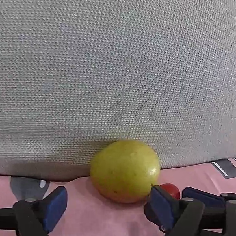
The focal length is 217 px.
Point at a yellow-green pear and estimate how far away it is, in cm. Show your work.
Position in the image: (125, 170)
Edge pixels: (89, 169), (159, 173)
Apparent span = sqrt((159 - 89)**2 + (173 - 169)**2) = 70 px
True span ~ 6.8 cm
Depth = focal length * true span / apparent span = 217 * 6.8 / 70 = 21.1 cm
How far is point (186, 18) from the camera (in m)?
0.173
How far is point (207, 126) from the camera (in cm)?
24.5
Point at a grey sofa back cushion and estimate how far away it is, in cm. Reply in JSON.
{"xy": [95, 55], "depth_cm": 17.1}
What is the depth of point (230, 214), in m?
0.080
